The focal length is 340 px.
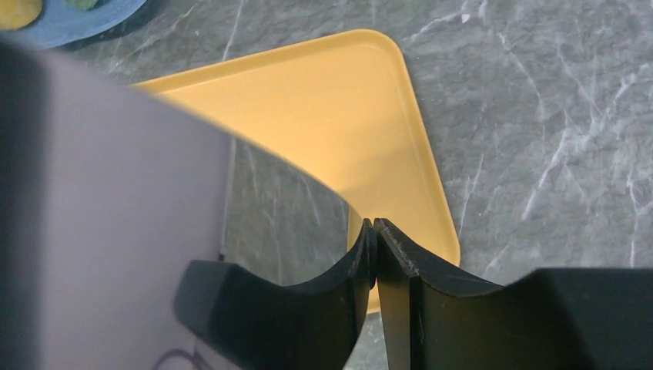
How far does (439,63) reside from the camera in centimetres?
28.3

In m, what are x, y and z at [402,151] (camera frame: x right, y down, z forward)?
(0.056, -0.026, 0.266)

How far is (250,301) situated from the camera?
0.05m

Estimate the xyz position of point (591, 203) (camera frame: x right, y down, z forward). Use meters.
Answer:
(0.196, 0.015, 0.250)

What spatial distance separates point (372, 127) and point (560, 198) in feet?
0.51

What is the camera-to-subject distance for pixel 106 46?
311 mm

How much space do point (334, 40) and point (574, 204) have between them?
0.23 meters

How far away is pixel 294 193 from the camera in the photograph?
0.849ft

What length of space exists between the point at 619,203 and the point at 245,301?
30.6 cm

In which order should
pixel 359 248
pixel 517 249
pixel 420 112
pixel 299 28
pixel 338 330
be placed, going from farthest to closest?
pixel 299 28, pixel 420 112, pixel 517 249, pixel 359 248, pixel 338 330

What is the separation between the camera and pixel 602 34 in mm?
278

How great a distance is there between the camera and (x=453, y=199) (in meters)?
0.26

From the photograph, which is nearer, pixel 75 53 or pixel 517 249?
pixel 517 249

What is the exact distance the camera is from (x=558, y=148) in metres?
0.26

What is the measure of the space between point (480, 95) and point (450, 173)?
7.2 centimetres

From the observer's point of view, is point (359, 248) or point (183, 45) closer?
point (359, 248)

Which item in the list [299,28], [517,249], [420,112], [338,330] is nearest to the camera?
[338,330]

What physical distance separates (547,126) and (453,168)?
8.4cm

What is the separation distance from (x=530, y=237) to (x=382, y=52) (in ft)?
0.62

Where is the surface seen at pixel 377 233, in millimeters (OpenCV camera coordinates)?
(16, 18, 121)

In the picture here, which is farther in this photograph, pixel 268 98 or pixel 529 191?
pixel 268 98

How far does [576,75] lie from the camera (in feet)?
0.89

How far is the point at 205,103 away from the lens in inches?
11.36
